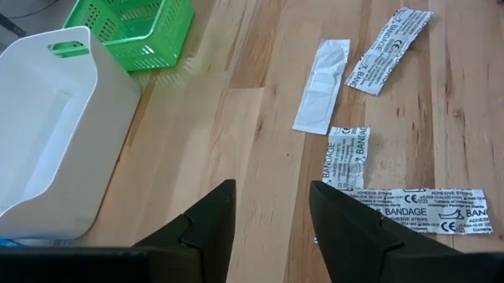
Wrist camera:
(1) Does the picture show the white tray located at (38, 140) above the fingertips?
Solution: Yes.
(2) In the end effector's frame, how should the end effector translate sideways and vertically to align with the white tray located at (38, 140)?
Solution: 10.5 inches left, 1.7 inches down.
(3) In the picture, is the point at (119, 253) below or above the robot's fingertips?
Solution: Below.
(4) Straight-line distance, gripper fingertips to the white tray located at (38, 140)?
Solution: Roughly 13.5 inches.
